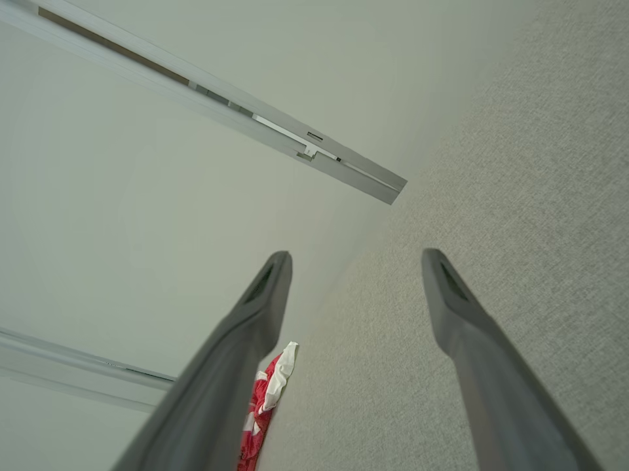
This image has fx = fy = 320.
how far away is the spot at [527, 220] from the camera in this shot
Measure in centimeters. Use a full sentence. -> In this image, the depth of the spot at [527, 220] is roughly 20.7 cm.
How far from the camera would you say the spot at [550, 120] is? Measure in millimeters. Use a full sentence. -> The camera is separated from the spot at [550, 120] by 222 mm.
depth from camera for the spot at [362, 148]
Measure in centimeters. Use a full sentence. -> The camera is separated from the spot at [362, 148] by 72.0 cm.
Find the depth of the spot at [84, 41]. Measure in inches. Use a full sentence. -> Relative to the camera, the spot at [84, 41] sits at a depth of 23.2 in.
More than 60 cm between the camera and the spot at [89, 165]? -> Yes.
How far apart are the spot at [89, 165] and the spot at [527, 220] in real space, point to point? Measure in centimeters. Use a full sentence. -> The direct distance between the spot at [89, 165] and the spot at [527, 220] works out to 87.5 cm.
